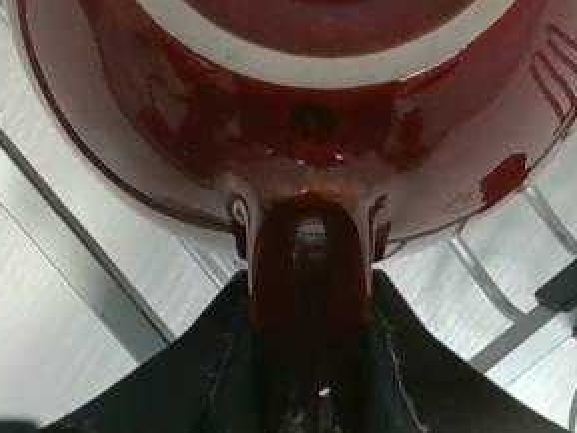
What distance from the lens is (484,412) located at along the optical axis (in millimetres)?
77

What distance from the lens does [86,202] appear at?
0.232 m

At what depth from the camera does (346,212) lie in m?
0.107

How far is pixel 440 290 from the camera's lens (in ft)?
0.808

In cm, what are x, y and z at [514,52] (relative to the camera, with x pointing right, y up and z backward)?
(3.1, 2.2, -10.5)

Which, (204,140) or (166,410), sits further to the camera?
(204,140)

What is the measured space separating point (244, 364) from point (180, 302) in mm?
143

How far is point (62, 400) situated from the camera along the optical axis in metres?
0.240

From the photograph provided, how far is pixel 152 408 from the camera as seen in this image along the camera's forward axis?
3.33 inches

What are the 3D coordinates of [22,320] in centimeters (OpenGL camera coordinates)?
(-7.9, -3.1, -23.5)

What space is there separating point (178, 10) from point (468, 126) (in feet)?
0.139

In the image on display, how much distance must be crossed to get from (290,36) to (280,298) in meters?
0.035

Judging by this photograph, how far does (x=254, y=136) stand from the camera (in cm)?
10.4

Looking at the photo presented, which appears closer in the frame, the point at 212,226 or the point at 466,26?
the point at 466,26

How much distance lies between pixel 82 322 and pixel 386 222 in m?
0.146

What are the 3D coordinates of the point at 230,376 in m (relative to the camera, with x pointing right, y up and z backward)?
(-0.007, -0.019, -0.094)

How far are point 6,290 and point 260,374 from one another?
16.1 cm

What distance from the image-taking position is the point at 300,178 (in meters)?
0.106

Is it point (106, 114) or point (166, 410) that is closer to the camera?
point (166, 410)

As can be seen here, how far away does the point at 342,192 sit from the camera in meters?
0.107

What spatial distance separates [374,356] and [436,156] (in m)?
0.029
